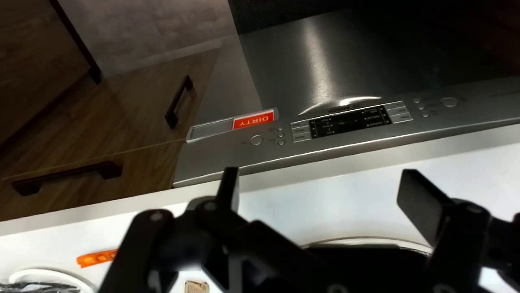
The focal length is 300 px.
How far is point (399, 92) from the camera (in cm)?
50.4
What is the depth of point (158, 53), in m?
1.20
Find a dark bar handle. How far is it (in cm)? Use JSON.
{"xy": [27, 186], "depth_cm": 58.2}
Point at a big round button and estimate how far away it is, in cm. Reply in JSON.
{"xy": [255, 141], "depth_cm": 49.4}
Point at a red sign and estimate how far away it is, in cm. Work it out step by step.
Position in the image: (258, 118)
Edge pixels: (232, 124), (273, 115)
Span in the image = sqrt((273 - 232)^2 + (124 - 115)^2) = 42 px
True span ≈ 7.8 cm
Depth = focal length * true span / span in the image = 300 * 7.8 / 42 = 55.7 cm
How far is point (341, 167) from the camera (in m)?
0.42
